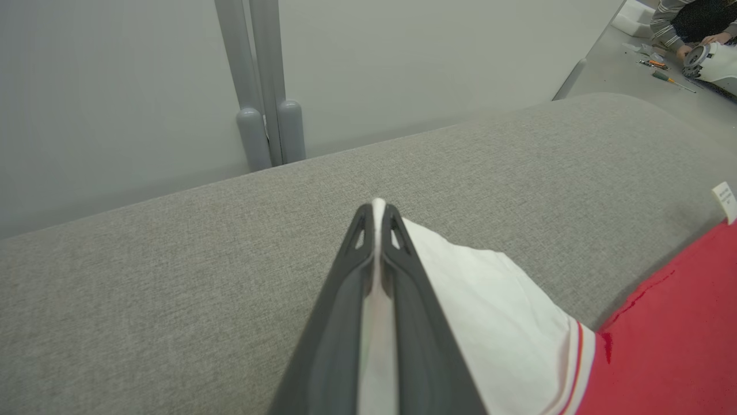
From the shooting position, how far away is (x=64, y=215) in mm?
420

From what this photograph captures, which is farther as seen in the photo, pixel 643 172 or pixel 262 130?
pixel 262 130

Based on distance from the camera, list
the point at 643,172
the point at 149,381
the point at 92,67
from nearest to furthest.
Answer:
the point at 149,381, the point at 643,172, the point at 92,67

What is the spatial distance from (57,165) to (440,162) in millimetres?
515

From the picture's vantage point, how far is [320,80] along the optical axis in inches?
18.85

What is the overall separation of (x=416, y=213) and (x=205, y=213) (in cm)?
14.1

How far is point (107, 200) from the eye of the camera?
1.456 ft

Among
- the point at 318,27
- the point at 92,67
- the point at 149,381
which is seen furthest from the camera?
the point at 318,27

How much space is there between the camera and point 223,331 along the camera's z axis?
0.437 ft

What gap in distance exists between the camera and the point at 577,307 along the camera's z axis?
16.5 centimetres

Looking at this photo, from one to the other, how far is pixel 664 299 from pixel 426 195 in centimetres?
16.3

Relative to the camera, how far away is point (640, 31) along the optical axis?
6.968 ft

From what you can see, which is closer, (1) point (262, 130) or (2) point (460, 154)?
(2) point (460, 154)

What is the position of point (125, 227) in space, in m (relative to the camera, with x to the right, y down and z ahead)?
(-0.151, 0.017, 0.168)

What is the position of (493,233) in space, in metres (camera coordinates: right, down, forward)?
(0.086, 0.023, 0.193)

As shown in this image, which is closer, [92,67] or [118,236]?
[118,236]

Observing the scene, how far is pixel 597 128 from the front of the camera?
1.083ft

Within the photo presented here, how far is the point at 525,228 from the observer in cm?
20.0

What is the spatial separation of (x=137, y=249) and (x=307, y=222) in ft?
0.321

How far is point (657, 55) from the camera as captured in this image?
192.9 cm

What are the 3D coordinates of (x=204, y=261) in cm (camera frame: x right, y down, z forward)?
(-9.3, 3.5, 15.6)

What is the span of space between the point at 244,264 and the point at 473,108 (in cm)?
75.0

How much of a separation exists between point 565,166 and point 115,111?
54.2 centimetres
